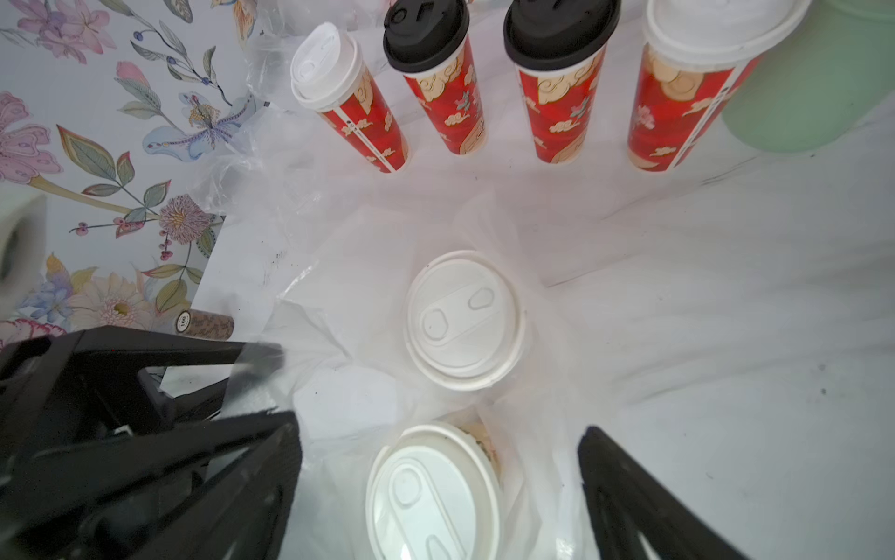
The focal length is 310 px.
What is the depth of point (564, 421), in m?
0.32
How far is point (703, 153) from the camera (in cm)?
34.1
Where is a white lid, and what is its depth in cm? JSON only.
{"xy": [464, 327], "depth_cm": 20.1}
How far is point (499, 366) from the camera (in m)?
0.19
